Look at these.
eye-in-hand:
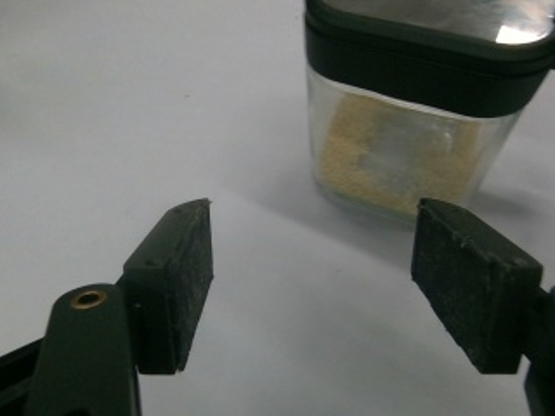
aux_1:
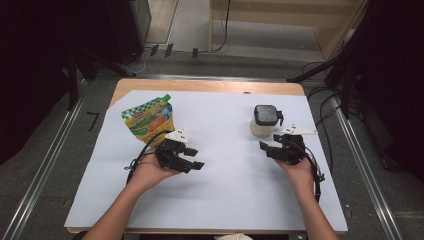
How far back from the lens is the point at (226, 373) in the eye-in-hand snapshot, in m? 0.141
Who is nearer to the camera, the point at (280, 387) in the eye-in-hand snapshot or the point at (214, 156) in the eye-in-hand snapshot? point at (280, 387) in the eye-in-hand snapshot
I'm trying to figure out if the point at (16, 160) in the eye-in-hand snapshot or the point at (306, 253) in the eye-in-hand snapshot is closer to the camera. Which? point at (306, 253) in the eye-in-hand snapshot
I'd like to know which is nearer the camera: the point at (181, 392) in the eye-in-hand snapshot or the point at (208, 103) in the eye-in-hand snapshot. point at (181, 392) in the eye-in-hand snapshot
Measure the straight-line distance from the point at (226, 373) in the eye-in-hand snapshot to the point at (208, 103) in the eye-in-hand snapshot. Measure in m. 0.154
